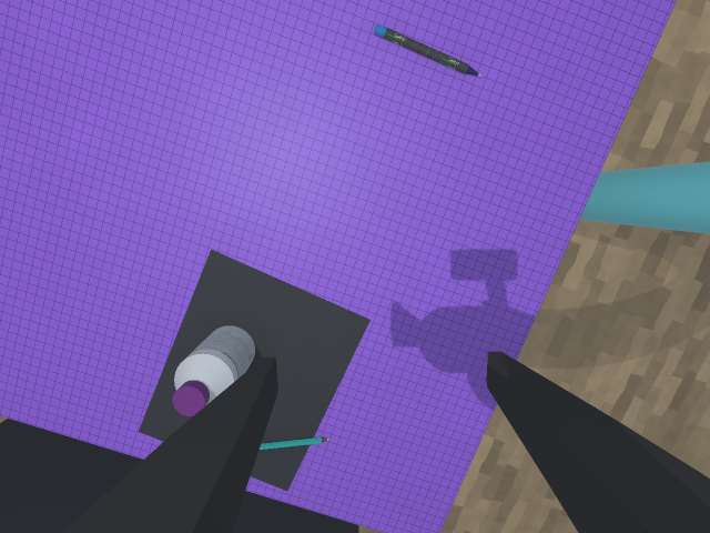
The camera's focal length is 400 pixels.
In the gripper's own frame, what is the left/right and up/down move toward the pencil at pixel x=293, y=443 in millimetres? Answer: left 86 mm; down 256 mm
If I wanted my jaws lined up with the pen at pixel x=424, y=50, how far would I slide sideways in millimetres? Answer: right 67 mm
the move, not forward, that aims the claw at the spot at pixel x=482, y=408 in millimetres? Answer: right 155 mm; down 212 mm
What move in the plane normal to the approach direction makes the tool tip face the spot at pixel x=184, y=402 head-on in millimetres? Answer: left 166 mm; down 130 mm
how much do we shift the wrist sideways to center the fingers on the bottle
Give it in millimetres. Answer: left 149 mm
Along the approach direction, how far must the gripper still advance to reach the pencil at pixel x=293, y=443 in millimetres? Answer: 317 mm
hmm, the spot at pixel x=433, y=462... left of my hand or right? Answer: right
